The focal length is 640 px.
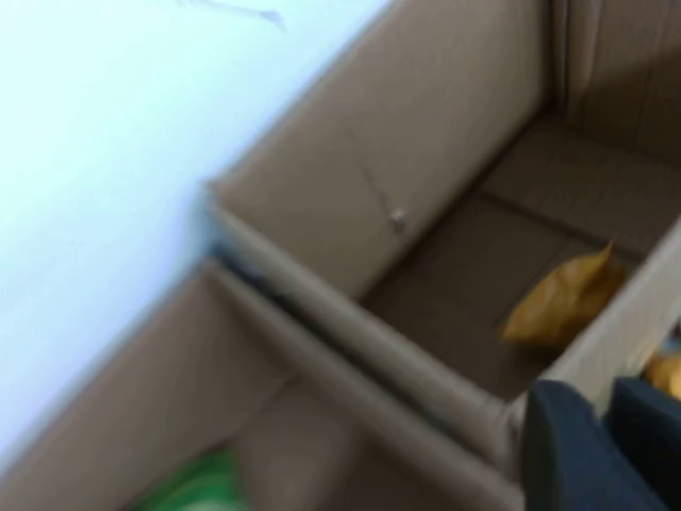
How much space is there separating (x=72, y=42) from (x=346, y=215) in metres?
0.201

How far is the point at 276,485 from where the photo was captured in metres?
0.420

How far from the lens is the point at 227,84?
30.4 centimetres

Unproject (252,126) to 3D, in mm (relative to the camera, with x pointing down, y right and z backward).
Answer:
(-70, -42, -327)

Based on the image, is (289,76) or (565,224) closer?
(289,76)

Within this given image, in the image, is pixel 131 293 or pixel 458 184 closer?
pixel 131 293

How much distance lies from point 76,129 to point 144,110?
31mm

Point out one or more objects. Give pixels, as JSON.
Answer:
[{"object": "small yellow snack", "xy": [564, 299]}]

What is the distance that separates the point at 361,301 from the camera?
483 mm

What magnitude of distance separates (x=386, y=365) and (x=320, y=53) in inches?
6.90

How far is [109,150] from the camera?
27.8 centimetres

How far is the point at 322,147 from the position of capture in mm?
355

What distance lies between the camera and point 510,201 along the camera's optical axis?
49.8 centimetres

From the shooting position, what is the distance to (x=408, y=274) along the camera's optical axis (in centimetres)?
48.7

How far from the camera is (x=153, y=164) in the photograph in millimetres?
298

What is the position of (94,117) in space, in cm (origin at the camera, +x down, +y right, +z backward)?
(-6.0, -9.9, -26.4)

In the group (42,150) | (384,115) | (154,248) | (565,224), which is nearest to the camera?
(42,150)

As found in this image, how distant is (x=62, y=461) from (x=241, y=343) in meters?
0.115
